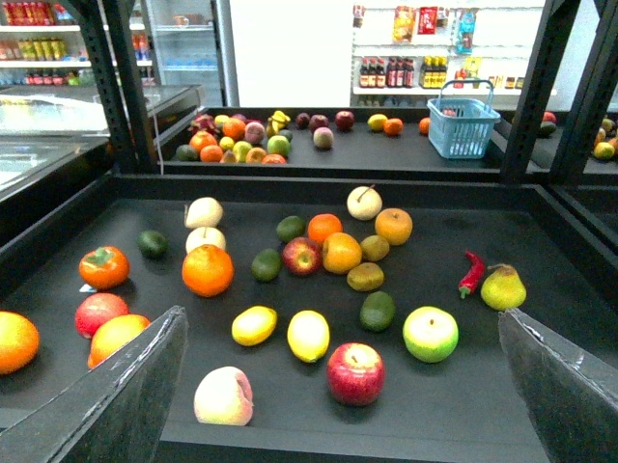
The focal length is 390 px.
For the green apple at <431, 334>, the width is 3 inches.
Measured across, the red apple at <354, 371> comes to 3 inches.
The estimated depth of the blue basket at <463, 126> from the camera is 53 inches.
The z-distance from the camera to the peach at <224, 395> is 19 inches.
